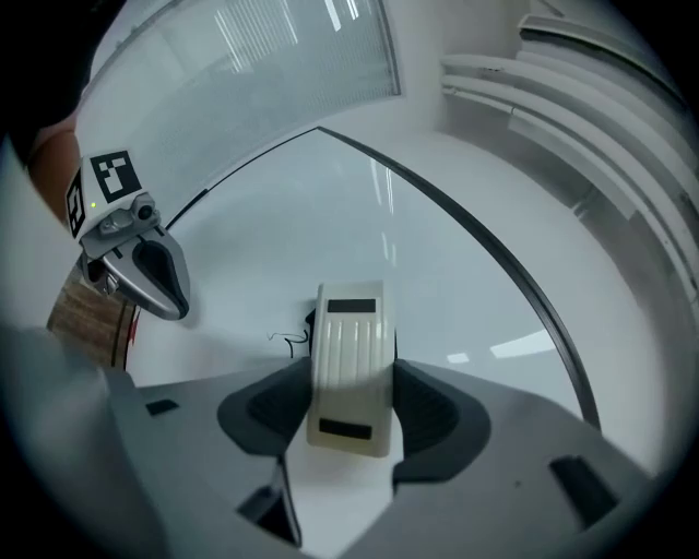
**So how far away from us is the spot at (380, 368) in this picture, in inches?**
3.4 inches

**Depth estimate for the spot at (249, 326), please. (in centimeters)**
15.6 centimeters

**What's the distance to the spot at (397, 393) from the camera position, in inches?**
3.2 inches

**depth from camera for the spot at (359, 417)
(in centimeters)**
7.7 centimeters

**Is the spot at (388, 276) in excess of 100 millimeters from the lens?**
yes

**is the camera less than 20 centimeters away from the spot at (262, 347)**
yes

